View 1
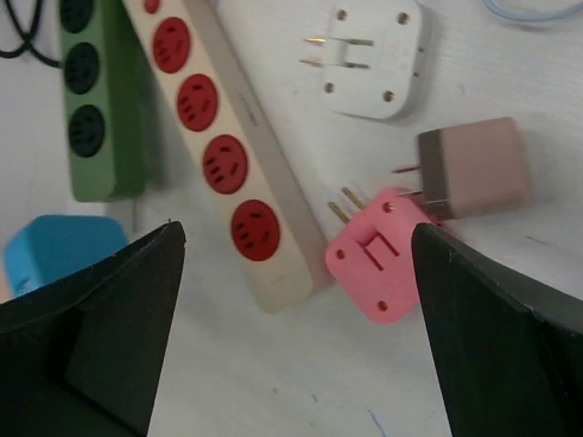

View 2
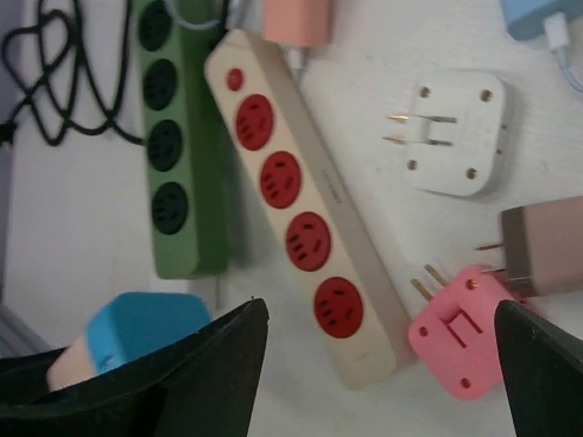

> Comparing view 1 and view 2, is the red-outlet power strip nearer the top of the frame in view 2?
No
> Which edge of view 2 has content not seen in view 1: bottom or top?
Top
